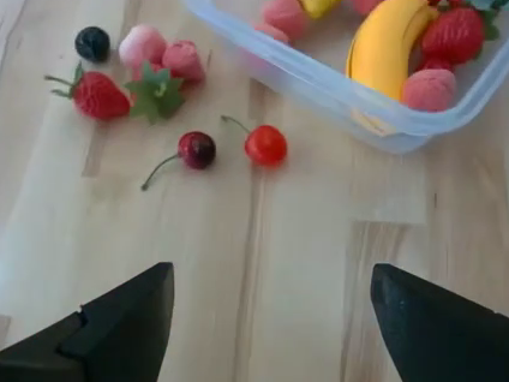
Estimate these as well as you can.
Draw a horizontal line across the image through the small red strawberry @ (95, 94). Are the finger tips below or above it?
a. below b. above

a.

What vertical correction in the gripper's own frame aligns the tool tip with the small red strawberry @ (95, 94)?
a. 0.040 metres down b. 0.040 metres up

b.

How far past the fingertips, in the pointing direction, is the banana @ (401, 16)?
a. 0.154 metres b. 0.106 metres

a.

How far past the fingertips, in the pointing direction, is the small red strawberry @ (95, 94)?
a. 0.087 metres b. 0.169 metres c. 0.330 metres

b.

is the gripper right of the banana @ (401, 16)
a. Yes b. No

b.

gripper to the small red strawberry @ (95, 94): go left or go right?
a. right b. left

b.

